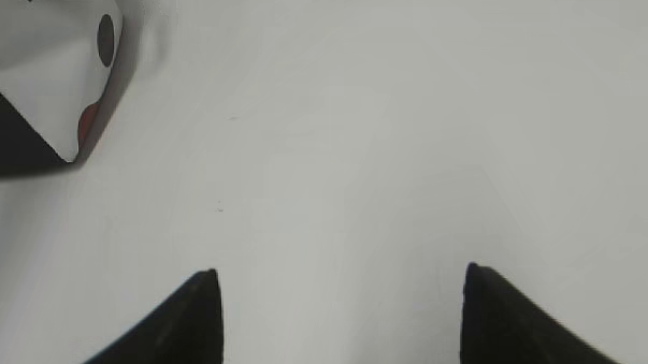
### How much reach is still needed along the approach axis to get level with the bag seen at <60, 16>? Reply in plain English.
Counting only the direction the gripper points, the bag seen at <60, 16> is ahead of the jaw tips by 348 mm.

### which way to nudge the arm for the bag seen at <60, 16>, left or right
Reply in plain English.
Horizontally, the bag seen at <60, 16> is offset from the gripper to the left.

